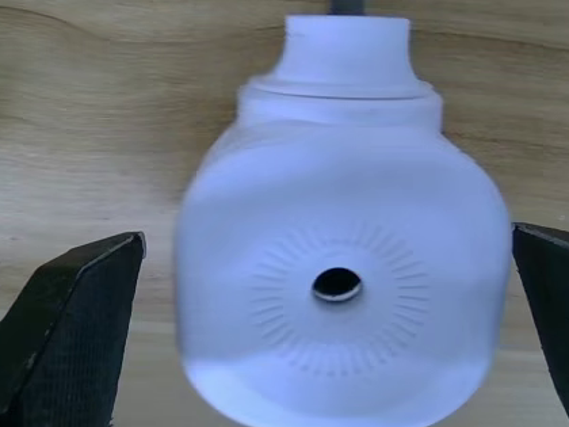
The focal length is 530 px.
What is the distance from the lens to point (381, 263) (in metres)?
0.084

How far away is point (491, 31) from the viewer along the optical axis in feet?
0.363

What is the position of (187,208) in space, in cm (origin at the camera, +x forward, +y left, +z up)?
(8.8, 1.6, 0.1)

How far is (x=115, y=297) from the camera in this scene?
8.8cm

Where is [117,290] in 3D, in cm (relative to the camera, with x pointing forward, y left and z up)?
(8.9, 2.8, -1.3)

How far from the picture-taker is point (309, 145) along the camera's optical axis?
8.4 centimetres

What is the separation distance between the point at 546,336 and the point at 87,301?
75 mm

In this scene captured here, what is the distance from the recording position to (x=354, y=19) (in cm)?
8.3

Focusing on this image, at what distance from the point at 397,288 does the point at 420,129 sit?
0.026 m

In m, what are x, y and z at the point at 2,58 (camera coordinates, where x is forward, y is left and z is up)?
(0.111, 0.061, 0.033)

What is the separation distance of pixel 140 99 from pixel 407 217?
0.065 m

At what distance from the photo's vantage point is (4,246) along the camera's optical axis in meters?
0.128

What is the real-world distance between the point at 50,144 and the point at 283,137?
0.063 meters

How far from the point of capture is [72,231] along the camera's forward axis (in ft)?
0.417

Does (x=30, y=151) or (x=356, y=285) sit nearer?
(x=356, y=285)

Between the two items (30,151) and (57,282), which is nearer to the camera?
(57,282)

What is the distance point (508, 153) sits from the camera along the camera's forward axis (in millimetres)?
120

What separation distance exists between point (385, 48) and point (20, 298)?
0.216 ft

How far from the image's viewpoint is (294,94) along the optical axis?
8.7 centimetres
